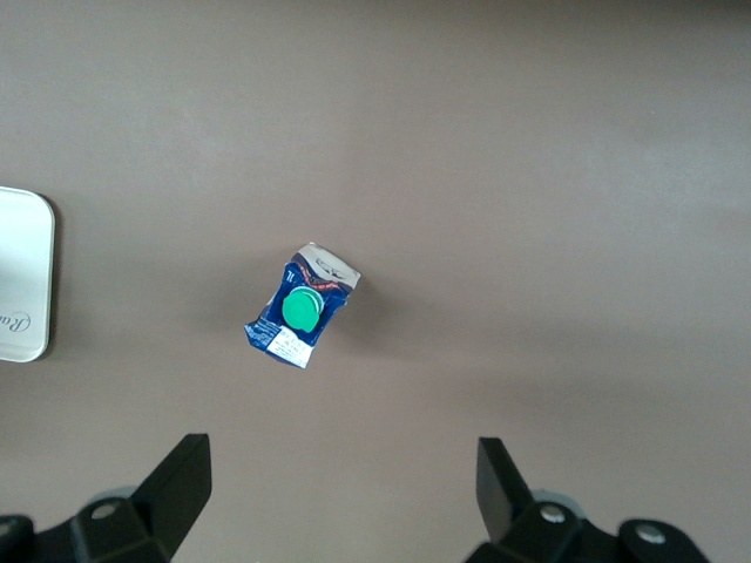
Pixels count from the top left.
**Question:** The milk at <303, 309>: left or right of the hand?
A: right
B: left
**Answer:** B: left

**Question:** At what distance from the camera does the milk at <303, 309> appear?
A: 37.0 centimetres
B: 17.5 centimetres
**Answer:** A: 37.0 centimetres

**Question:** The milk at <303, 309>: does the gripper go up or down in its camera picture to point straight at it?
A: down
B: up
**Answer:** B: up

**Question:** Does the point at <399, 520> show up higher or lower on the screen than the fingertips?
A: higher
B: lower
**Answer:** B: lower

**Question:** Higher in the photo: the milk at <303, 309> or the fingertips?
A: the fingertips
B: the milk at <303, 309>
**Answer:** B: the milk at <303, 309>

